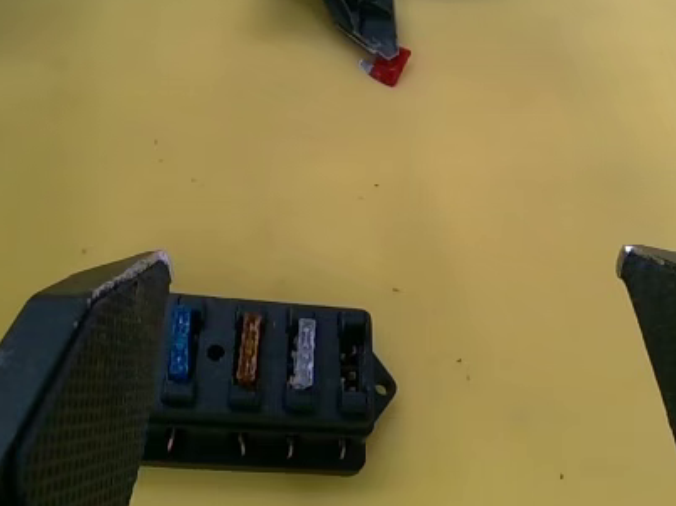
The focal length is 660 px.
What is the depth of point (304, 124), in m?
0.250
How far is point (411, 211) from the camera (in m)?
0.237
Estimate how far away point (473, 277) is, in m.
0.226
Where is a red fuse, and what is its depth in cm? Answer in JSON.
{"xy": [384, 71], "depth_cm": 27.1}
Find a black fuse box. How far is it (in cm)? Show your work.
Position in the image: (269, 386)
Opposite edges: (266, 469), (280, 304)
Apparent span = √((280 − 266)² + (469 − 304)²) = 166 px
True span ≈ 4.6 cm
Depth = focal length × true span ÷ apparent span = 660 × 4.6 ÷ 166 = 18.3 cm
